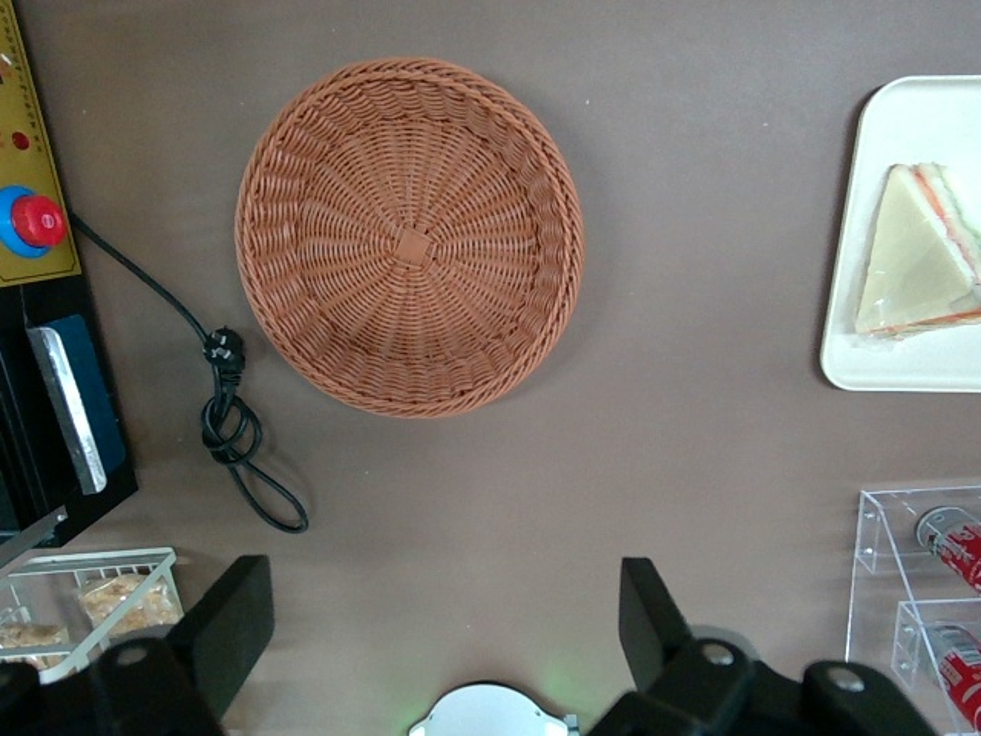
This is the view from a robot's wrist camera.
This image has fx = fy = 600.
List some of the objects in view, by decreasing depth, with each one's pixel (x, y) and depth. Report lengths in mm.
1. wrapped bread: [100, 597], 633 mm
2. clear acrylic container: [900, 591], 620 mm
3. black power cable: [232, 433], 609 mm
4. round brown wicker basket: [410, 235], 528 mm
5. white rectangular tray: [911, 120], 488 mm
6. wrapped triangle sandwich: [925, 261], 466 mm

